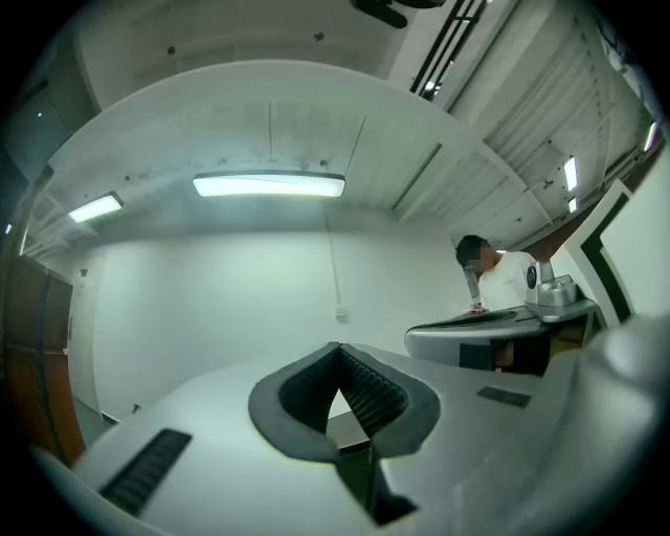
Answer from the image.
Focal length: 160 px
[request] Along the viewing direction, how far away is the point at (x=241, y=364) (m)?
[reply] 1.01
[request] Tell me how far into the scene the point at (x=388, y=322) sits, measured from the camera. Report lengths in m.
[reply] 1.45
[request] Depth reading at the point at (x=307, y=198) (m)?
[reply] 1.74
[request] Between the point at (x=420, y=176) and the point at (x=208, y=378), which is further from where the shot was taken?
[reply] point at (x=420, y=176)
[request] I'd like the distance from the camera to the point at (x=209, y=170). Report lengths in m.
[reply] 1.09
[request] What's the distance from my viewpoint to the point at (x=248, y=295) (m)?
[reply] 1.23
